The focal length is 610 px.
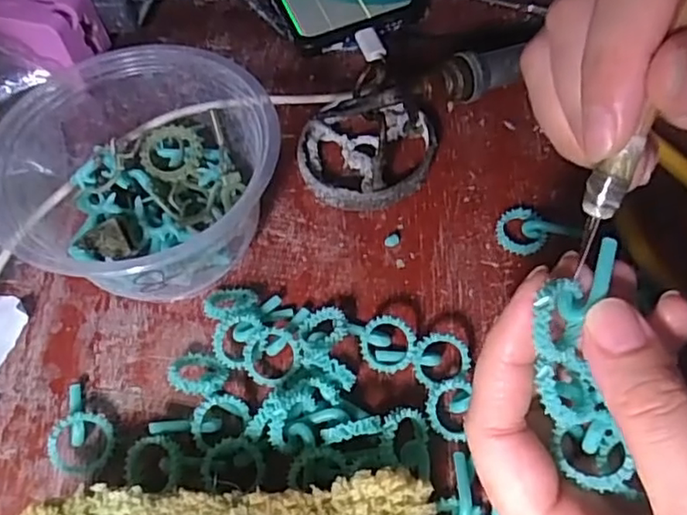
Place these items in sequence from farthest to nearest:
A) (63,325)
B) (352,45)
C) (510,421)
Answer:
(352,45) > (63,325) > (510,421)

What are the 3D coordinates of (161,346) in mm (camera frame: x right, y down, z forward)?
(-79, 38, 261)

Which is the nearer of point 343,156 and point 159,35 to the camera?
point 343,156

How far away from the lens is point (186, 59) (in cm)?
26.5

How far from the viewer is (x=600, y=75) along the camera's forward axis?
0.153m

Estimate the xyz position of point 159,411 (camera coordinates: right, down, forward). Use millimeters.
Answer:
(-75, 63, 246)

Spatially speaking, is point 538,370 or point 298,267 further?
point 298,267

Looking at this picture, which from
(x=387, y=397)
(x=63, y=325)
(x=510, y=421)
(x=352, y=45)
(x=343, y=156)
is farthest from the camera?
(x=352, y=45)

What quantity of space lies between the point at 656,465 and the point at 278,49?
0.296m

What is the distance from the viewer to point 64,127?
26.8cm

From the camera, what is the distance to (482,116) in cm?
32.1

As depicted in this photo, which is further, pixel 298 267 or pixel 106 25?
pixel 106 25

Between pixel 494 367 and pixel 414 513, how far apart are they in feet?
0.190

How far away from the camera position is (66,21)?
315 millimetres

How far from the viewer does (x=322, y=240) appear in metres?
0.285

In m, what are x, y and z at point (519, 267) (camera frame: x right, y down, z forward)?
(0.079, 0.005, 0.271)

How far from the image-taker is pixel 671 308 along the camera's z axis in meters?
0.171

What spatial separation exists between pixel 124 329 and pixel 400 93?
0.162 metres

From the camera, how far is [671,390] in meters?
0.146

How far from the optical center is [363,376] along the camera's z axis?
0.248m

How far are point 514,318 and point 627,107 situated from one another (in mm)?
63

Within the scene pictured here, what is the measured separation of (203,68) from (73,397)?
5.85 inches

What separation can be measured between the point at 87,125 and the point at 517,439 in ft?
0.738
